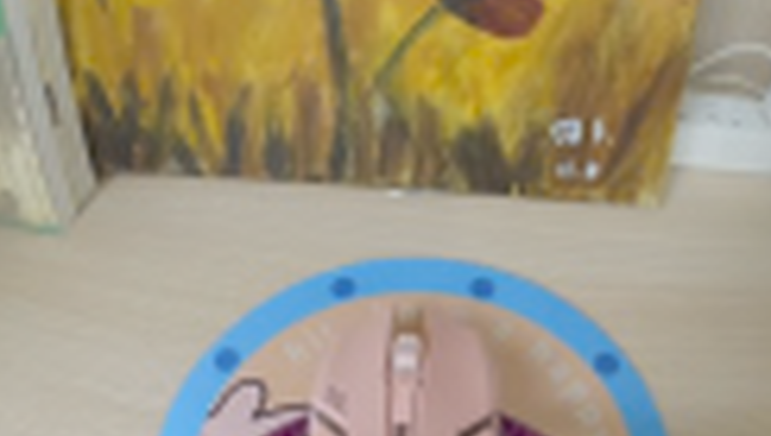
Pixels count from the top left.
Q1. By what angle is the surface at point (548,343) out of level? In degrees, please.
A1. about 1 degree

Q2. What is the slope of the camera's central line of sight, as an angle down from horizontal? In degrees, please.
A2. about 49 degrees

